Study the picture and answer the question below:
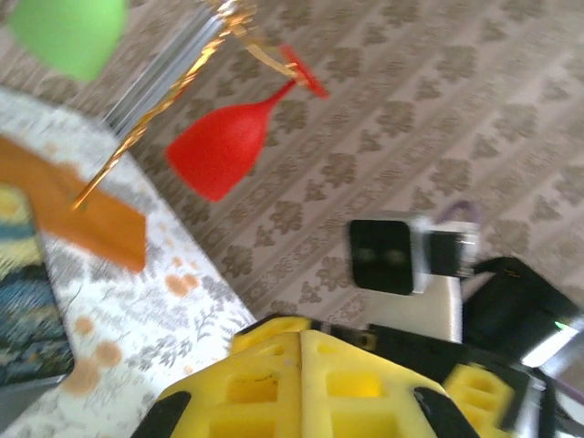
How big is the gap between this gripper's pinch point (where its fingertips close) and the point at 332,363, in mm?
22

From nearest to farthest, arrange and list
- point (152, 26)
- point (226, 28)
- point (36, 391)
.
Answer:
1. point (36, 391)
2. point (226, 28)
3. point (152, 26)

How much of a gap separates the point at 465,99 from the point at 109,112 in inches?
27.55

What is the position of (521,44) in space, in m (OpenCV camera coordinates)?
(0.375, -0.291, 0.583)

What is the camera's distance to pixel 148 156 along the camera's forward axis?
0.767 meters

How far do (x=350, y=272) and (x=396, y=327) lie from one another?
3.9 centimetres

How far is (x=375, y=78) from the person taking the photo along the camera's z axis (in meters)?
0.644

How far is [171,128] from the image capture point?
750mm

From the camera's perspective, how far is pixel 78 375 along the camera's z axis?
32.4 centimetres

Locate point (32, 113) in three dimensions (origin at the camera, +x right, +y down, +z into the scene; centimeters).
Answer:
(-41.3, -16.7, 55.3)

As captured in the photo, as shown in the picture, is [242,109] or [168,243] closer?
[242,109]

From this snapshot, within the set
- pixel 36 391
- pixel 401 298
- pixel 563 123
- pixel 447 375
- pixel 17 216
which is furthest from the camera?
pixel 563 123

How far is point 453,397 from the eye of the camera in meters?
0.127

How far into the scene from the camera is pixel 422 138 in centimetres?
62.7

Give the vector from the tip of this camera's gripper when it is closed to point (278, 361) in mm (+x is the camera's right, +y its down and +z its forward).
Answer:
(-5, -4, -19)

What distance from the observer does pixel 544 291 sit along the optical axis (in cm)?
21.3

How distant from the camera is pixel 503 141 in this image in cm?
59.5

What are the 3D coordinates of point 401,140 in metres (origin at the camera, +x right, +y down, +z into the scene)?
(0.190, -0.141, 0.635)

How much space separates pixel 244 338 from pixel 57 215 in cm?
35.9

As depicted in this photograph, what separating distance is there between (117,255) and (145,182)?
0.264 meters

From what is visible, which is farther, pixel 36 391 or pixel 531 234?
pixel 531 234

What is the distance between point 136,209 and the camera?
23.50 inches

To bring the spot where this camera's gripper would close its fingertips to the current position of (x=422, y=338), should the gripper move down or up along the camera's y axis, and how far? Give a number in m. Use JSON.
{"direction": "down", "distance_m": 0.025}

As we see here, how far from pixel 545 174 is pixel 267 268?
0.511m

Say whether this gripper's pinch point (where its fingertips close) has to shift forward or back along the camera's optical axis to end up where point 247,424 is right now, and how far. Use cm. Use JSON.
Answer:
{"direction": "back", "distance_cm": 3.4}

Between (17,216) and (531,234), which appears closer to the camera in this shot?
(17,216)

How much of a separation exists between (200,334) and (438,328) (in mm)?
394
